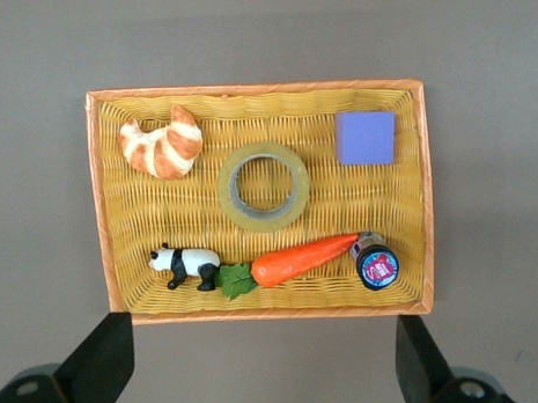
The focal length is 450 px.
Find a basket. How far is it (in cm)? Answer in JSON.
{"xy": [144, 212], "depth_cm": 59.0}
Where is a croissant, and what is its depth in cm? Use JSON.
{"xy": [164, 152], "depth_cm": 53.8}
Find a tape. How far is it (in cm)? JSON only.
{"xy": [251, 219], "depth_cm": 54.8}
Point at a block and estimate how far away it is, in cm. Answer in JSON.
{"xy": [365, 132], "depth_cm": 52.2}
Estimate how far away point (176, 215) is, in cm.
59.4
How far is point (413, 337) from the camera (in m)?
0.130
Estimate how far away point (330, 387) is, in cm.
62.2
